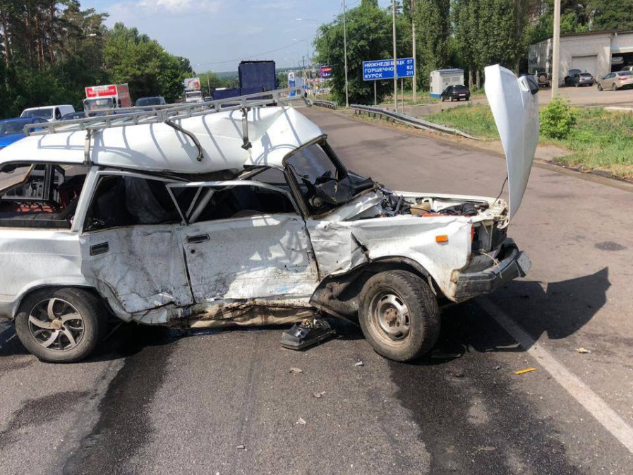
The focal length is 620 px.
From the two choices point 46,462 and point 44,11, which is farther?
point 44,11

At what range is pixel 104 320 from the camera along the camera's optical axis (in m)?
5.20

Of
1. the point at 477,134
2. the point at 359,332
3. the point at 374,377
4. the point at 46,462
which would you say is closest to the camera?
the point at 46,462

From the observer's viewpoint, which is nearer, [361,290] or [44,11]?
[361,290]

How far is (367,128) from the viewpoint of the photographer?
29.3 metres

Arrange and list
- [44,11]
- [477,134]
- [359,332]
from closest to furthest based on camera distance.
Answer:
[359,332] → [477,134] → [44,11]

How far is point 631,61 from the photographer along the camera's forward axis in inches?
2509

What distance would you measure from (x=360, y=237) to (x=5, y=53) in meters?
55.8

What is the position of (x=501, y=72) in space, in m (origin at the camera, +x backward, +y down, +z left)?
(-5.09, -1.35, -1.51)

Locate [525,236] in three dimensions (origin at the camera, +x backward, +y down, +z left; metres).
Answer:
(-8.48, -0.01, -2.84)

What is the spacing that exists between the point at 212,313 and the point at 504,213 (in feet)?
8.91

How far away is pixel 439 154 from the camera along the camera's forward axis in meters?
17.8

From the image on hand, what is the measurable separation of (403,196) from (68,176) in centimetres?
331

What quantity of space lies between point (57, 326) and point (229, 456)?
2.27 m

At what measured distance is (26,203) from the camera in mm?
5834

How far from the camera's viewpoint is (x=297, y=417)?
4.20 meters

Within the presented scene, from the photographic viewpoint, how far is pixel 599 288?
6411 millimetres

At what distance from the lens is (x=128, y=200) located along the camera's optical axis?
17.4 ft

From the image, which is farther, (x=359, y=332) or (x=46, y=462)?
(x=359, y=332)

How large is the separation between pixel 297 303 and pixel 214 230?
0.94 m

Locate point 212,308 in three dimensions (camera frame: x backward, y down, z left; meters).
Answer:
(-5.32, 0.62, 0.91)

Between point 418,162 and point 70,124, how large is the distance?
12314mm

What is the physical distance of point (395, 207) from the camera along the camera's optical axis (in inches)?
235
